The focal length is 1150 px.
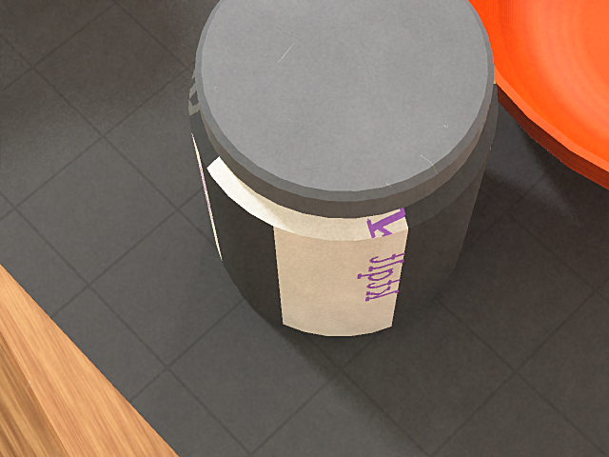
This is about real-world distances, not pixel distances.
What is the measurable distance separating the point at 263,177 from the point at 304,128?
0.058 ft

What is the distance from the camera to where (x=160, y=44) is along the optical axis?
1.467 ft

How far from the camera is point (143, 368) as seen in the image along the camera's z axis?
0.395 metres

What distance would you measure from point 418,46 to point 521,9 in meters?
0.136

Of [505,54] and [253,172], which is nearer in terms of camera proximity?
[253,172]

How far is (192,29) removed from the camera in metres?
0.450

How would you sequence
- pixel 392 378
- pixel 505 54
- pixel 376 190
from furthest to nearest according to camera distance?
1. pixel 505 54
2. pixel 392 378
3. pixel 376 190

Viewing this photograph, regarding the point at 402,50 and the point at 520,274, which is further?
the point at 520,274

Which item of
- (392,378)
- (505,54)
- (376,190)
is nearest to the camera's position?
(376,190)

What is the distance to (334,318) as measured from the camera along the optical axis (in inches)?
14.79

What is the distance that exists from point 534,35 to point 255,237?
0.535 ft

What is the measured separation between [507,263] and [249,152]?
140 millimetres

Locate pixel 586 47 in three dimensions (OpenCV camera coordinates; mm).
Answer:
(108, -69, 439)

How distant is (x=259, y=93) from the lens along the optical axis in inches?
12.23

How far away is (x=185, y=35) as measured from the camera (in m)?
0.449

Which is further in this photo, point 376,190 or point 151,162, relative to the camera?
point 151,162

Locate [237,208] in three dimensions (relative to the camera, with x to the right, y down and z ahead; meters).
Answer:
(-0.019, -0.006, 0.324)

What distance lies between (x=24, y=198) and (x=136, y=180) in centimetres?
4.2

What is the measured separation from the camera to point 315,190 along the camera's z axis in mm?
300

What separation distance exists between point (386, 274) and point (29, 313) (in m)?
0.137

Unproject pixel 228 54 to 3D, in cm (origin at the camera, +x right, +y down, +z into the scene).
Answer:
(-2.1, -4.8, 31.6)

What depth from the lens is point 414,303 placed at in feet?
1.258

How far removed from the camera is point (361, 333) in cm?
39.2
